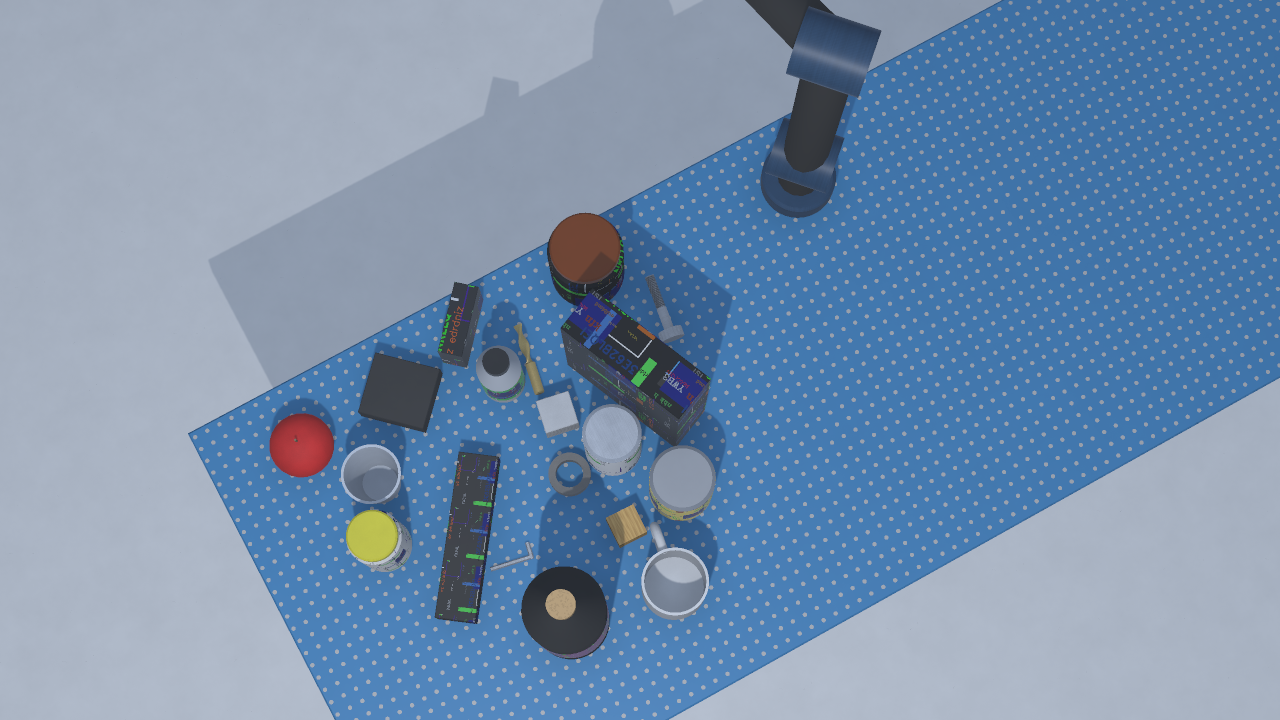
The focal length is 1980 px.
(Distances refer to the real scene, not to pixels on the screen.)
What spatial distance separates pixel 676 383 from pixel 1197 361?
65.8 cm

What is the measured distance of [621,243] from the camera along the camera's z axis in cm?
224.3

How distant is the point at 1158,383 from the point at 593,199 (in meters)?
1.068

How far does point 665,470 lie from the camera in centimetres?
219.8

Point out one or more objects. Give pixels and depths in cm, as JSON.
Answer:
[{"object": "block", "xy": [626, 526], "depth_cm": 226.1}]

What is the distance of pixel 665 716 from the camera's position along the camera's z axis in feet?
7.405

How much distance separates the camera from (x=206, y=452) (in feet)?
7.587

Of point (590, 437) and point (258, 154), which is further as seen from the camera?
point (258, 154)

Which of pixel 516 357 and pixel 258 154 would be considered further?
pixel 258 154

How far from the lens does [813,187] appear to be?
224.8 centimetres

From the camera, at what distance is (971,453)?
231.2cm

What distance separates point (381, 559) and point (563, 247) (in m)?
0.400

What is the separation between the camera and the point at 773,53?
3144 millimetres

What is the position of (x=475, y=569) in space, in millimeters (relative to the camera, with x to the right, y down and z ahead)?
(-187, 238, 2250)

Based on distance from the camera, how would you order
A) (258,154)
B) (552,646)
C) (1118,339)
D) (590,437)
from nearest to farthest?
(552,646) < (590,437) < (1118,339) < (258,154)

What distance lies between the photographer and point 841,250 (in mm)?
2356

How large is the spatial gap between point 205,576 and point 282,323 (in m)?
0.403

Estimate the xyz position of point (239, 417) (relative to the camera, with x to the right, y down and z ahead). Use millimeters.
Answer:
(-468, 67, 2320)
